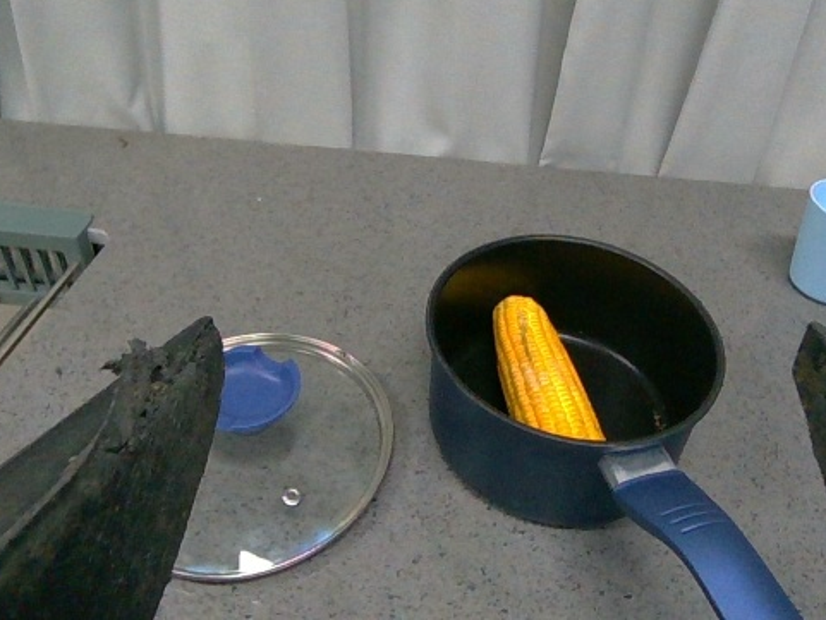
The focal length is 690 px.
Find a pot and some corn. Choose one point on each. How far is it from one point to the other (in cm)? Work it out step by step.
Pot: at (641, 340), depth ~ 45.7 cm
Corn: at (541, 387), depth ~ 38.0 cm
Difference across the image ~ 7.9 cm
Depth difference = 45.7 - 38.0 = 7.7 cm
Total distance = sqrt(difference across the image**2 + depth difference**2) = sqrt(7.9**2 + 7.7**2) = 11.0 cm
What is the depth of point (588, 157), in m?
0.712
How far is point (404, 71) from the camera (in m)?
0.681
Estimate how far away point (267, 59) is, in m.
0.677
